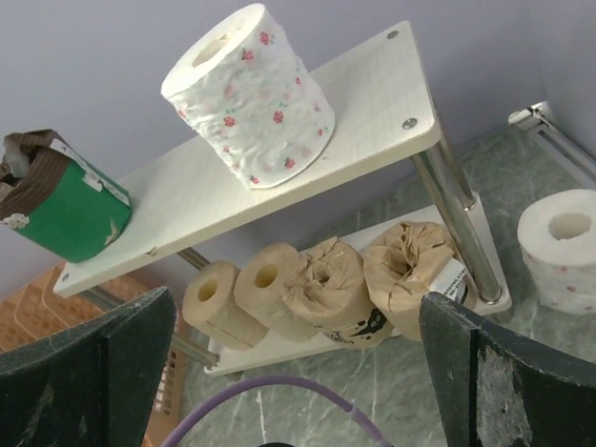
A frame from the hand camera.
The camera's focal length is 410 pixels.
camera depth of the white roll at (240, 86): 31.1 cm.
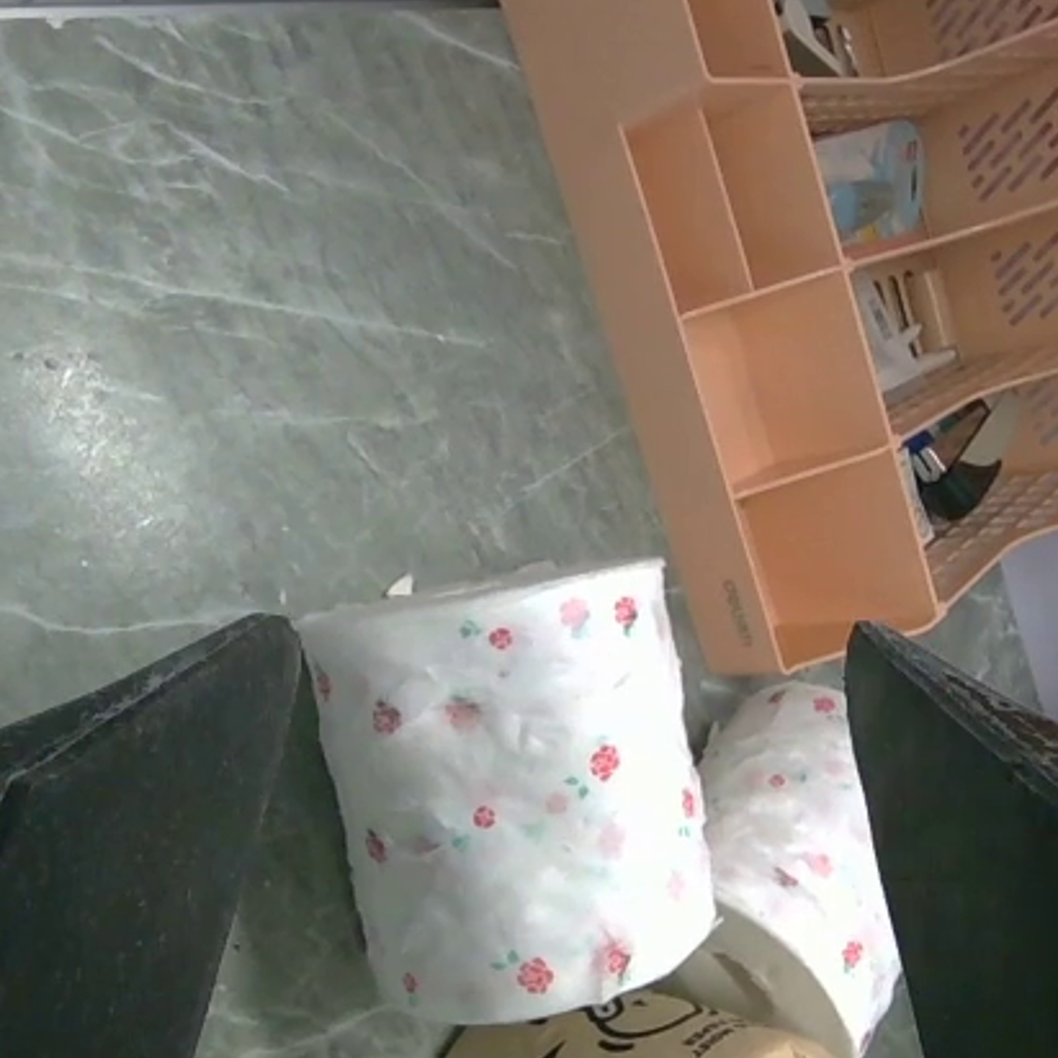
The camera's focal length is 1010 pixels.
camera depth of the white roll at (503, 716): 26.7 cm.
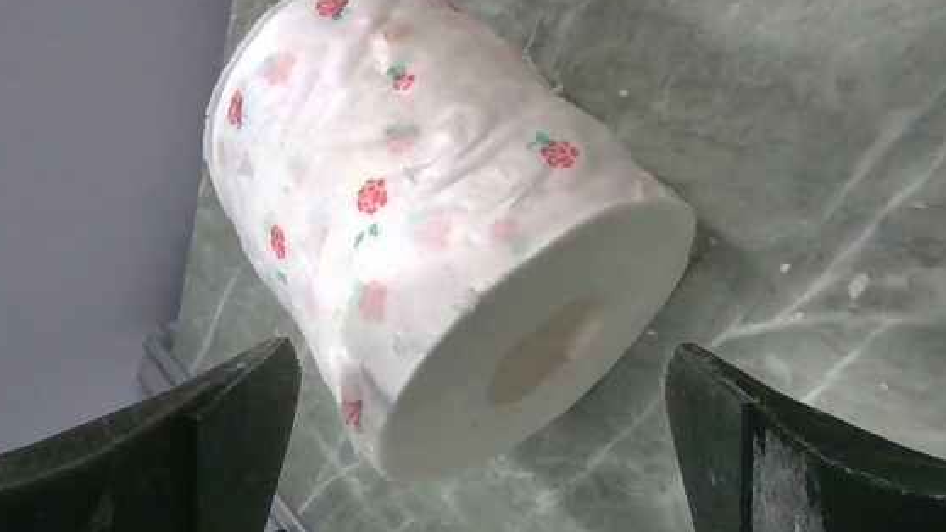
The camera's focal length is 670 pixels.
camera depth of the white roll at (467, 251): 14.4 cm.
